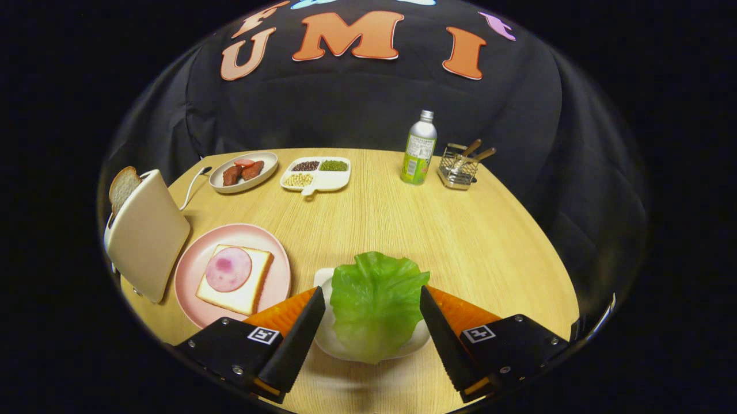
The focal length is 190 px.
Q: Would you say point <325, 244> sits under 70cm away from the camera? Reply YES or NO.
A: YES
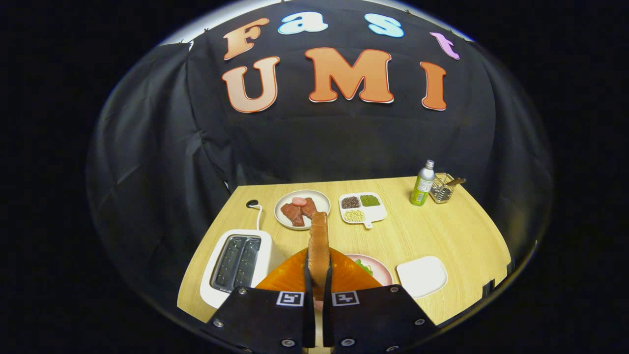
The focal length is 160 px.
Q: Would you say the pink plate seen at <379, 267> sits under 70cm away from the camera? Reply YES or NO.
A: YES
